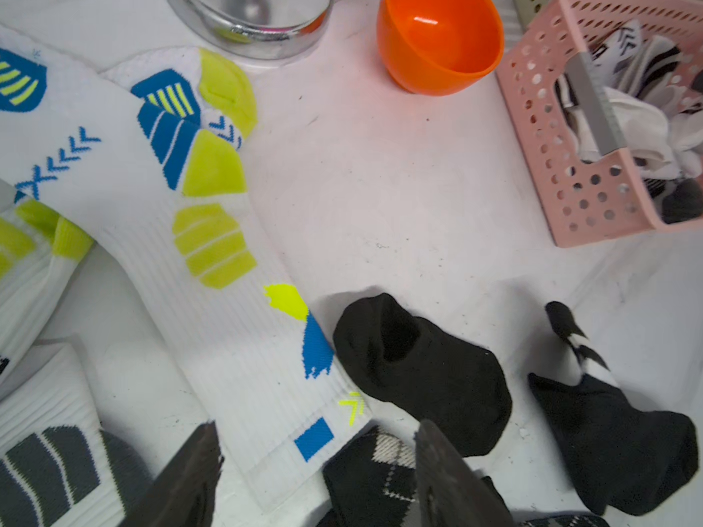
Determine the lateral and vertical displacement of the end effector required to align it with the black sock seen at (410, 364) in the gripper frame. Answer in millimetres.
69 millimetres right, 77 millimetres down

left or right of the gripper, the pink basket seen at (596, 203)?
right

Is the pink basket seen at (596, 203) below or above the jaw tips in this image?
above

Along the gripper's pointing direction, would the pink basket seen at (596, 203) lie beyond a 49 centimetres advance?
nope

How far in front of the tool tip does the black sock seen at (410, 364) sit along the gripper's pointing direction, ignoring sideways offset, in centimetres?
approximately 10.2 centimetres

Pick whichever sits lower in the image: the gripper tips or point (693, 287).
the gripper tips

